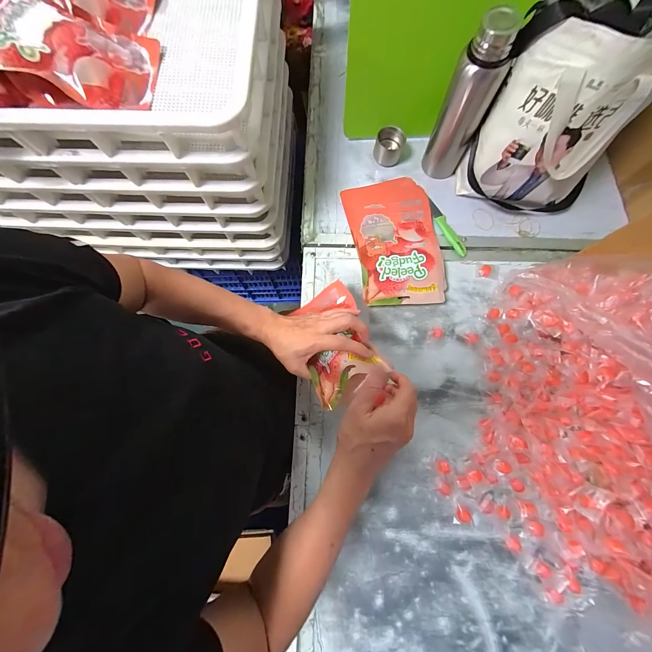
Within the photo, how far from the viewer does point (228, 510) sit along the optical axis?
1.048 ft

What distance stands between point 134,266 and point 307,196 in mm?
378

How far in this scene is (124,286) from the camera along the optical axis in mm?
387

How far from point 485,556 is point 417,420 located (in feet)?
0.739

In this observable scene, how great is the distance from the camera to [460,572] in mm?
440

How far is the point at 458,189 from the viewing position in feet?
1.979

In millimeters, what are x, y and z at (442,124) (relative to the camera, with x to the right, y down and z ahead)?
(220, -382, 526)

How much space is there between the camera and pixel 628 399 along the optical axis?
1.359ft

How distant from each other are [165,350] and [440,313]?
18.80 inches

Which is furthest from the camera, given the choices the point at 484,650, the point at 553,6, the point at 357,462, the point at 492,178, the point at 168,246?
the point at 168,246

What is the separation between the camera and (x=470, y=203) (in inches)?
23.83

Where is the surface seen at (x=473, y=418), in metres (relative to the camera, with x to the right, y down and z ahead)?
(0.264, 0.165, 0.497)

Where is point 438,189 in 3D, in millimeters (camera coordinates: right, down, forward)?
(252, -307, 624)

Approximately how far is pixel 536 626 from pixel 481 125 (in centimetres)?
83.2

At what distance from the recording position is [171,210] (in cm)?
53.4

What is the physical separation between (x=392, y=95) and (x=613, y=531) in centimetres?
85.5

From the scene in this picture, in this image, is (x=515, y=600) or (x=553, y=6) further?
(x=515, y=600)

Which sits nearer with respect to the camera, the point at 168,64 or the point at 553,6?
the point at 553,6

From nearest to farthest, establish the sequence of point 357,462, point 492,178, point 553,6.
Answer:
point 357,462
point 553,6
point 492,178

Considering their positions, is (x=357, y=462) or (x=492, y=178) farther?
(x=492, y=178)

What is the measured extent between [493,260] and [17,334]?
0.692 metres

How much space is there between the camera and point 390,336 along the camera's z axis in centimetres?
53.9

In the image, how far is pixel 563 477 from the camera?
17.51 inches
